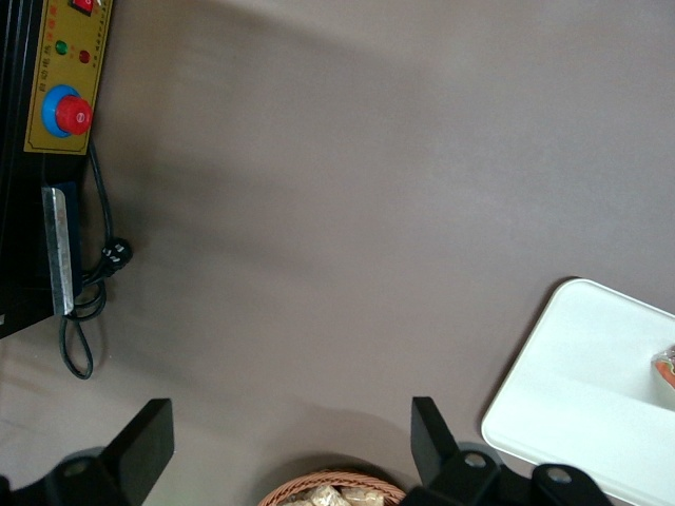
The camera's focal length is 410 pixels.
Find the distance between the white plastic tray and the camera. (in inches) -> 21.1
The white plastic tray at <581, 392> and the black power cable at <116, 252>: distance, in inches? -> 24.7
